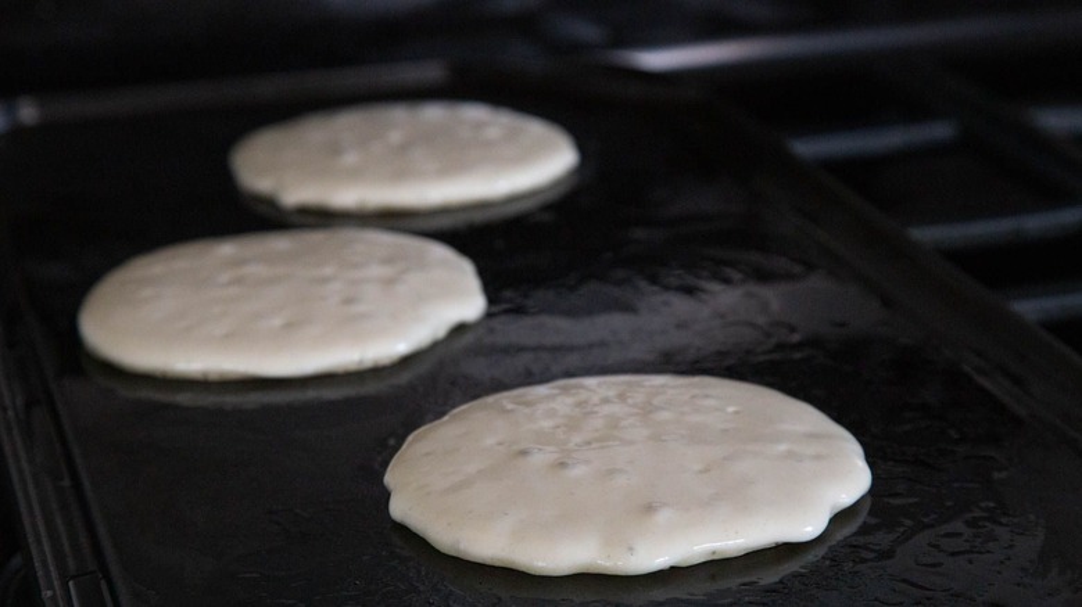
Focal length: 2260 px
What's the biggest dimension of the pale batter pancake located at (x=626, y=476) in centimetres? Roughly is fine. Return JSON.
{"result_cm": 12}

Say the depth of the pale batter pancake located at (x=626, y=476). (in centimetres) Roughly is fine. Return JSON.
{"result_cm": 56}

